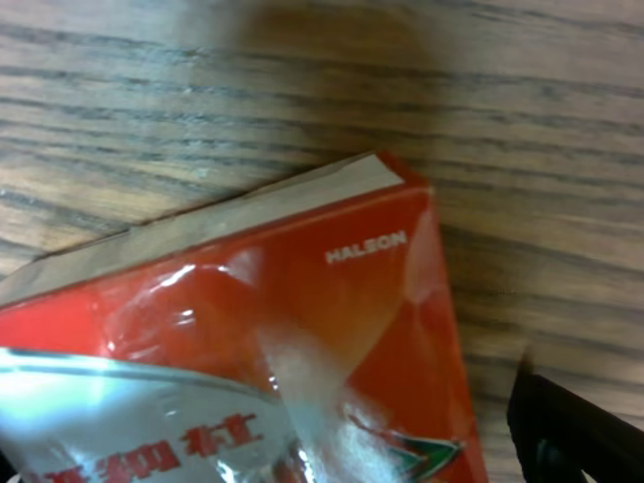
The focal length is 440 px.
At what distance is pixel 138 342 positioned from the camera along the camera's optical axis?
56mm

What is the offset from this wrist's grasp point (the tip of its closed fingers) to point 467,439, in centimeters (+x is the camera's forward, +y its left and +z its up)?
(-3.1, -2.7, 0.6)

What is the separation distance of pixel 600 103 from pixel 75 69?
88 mm

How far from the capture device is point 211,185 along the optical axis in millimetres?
77

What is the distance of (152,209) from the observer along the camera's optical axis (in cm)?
7.9

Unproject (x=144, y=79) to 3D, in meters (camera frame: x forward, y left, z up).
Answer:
(0.070, 0.029, 0.027)

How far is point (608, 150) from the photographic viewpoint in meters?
0.079

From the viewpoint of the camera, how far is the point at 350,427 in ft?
0.199

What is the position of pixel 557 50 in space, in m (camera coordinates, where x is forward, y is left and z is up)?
(0.072, -0.038, 0.031)

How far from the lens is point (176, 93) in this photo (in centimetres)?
7.1

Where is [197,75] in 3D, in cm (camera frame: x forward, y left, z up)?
(7.0, 2.0, 2.7)

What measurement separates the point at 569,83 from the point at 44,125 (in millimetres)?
89

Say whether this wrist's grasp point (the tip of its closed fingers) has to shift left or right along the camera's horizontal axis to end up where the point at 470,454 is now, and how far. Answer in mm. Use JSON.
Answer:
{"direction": "right", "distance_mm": 27}

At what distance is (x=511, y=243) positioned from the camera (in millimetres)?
85

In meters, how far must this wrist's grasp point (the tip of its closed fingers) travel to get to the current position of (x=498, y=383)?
0.045

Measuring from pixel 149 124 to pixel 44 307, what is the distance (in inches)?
1.37

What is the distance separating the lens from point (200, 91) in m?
0.071

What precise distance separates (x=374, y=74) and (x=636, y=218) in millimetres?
57

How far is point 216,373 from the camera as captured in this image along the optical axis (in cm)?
5.7

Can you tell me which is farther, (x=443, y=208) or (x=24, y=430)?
(x=443, y=208)

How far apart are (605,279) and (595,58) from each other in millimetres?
43
